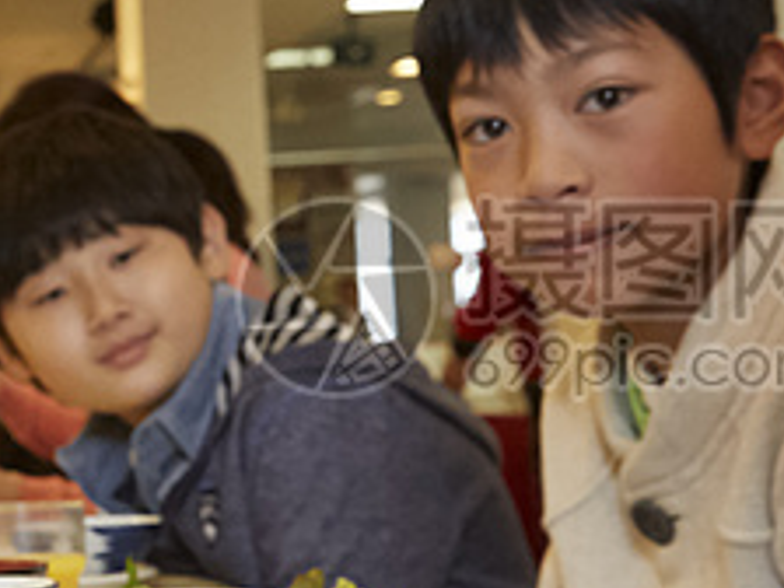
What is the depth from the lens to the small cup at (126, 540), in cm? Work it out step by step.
Edges: (84, 540), (157, 540)
Actual size across the view ≈ 7.4 cm
Size in pixels = 157 − 84 = 73 px
Focal length ≈ 2170 px
Distance from the camera = focal length × actual size / size in pixels = 2170 × 7.4 / 73 = 220.0 cm
